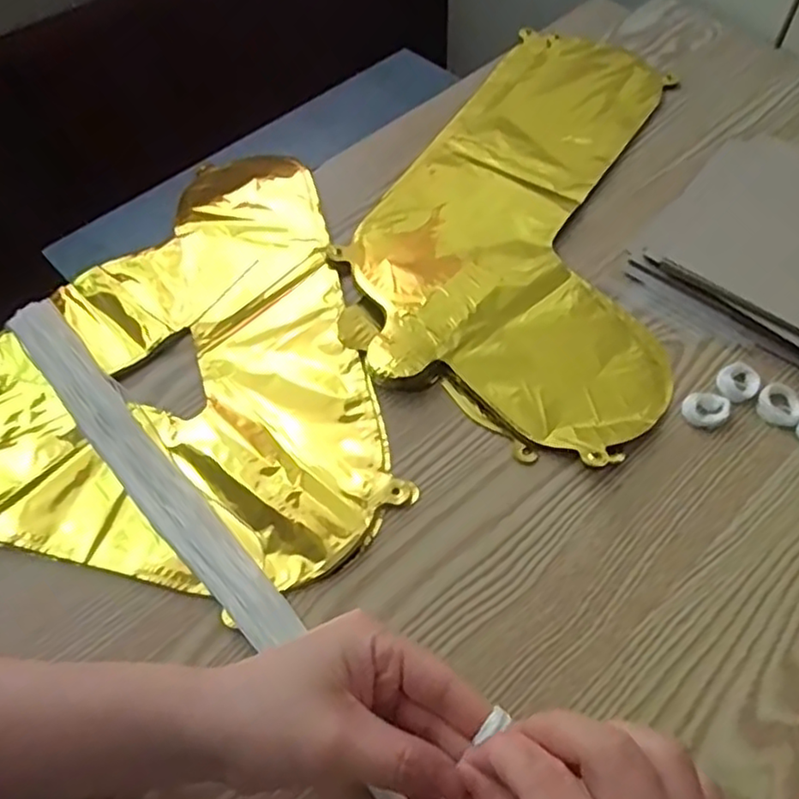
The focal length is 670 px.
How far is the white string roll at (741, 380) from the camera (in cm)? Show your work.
Edges: (715, 382), (761, 382)
Physical size ≈ 2.8 cm
Apparent size = 761 − 715 = 46 px
Depth = focal length × physical size / apparent size = 670 × 2.8 / 46 = 40.8 cm
